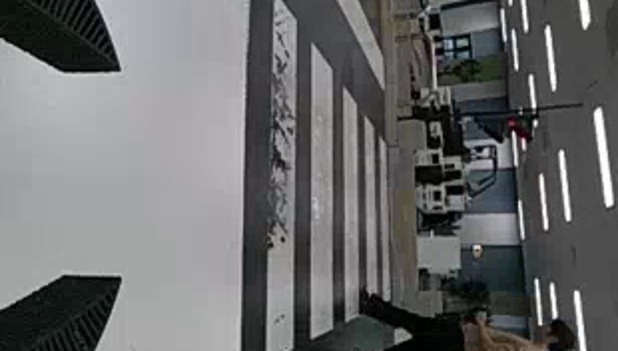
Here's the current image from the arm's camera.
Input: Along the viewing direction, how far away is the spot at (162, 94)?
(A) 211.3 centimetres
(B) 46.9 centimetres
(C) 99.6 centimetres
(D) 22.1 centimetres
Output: B
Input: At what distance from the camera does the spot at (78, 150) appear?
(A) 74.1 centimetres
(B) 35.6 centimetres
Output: B
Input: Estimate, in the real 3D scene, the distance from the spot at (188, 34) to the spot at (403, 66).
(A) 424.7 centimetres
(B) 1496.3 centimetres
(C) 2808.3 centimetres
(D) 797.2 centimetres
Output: D
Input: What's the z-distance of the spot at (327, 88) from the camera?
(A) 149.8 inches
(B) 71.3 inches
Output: A
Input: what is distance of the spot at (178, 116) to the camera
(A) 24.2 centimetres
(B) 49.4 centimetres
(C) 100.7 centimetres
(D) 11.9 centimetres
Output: B
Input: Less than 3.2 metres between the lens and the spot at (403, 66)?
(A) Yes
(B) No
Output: B
